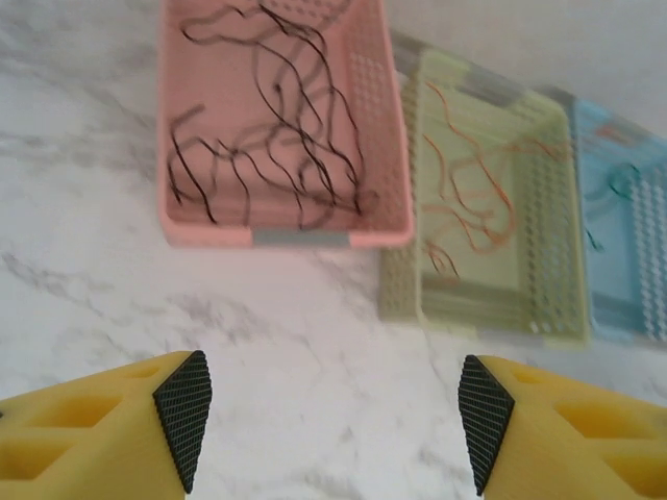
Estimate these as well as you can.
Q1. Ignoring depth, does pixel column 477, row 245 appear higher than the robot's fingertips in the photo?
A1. yes

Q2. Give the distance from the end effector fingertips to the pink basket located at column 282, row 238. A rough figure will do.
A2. 223 millimeters

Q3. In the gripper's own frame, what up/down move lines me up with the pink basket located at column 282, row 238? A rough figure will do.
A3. down by 72 millimeters

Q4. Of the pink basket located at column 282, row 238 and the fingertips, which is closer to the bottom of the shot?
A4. the fingertips

